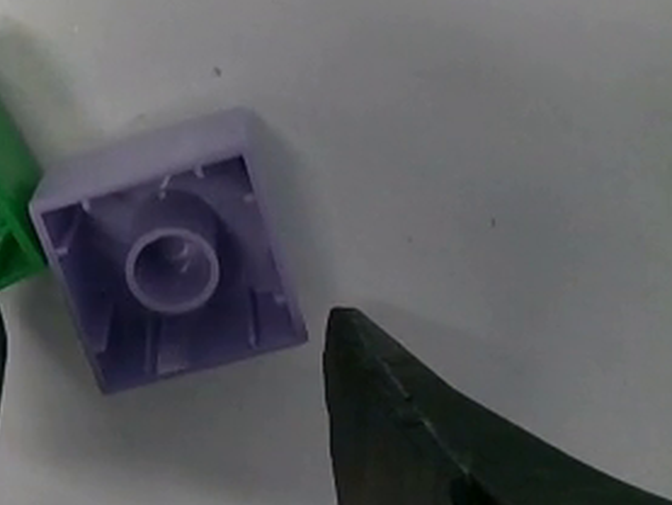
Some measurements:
Would the purple lego at (151, 224) be too wide to fit between fingers spread 10 mm apart? Return a boolean.
True
left or right: which way must the purple lego at (151, 224) shift to be centred horizontally in the frame?
right
